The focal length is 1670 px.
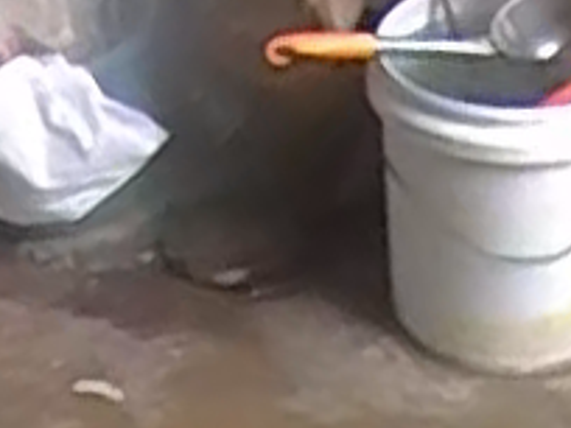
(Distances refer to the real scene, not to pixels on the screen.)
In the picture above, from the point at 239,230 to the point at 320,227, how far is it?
108 mm

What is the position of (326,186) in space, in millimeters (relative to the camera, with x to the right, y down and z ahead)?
(52, -36, 2194)

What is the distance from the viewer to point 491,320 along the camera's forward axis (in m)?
1.930

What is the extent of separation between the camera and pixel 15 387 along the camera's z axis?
1978 mm

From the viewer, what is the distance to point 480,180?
5.948 ft

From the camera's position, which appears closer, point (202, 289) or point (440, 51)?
point (440, 51)

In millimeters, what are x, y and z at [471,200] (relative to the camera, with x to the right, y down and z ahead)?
(198, -15, 1834)

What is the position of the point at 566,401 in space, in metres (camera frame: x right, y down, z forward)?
(0.316, 0.213, 1.942)

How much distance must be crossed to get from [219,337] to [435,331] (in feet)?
0.872

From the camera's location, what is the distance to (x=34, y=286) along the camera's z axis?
212.7 centimetres

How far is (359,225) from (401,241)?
337 millimetres

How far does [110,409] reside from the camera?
1.975 meters

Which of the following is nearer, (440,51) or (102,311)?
(440,51)

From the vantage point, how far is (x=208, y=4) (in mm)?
1920

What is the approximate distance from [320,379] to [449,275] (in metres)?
0.210

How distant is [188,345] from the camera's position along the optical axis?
202.0 cm

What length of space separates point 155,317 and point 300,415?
232 mm

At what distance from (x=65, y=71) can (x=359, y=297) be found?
1.690 ft

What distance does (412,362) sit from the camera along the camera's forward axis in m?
2.020

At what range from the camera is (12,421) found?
1.941m

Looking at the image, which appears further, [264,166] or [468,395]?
[264,166]
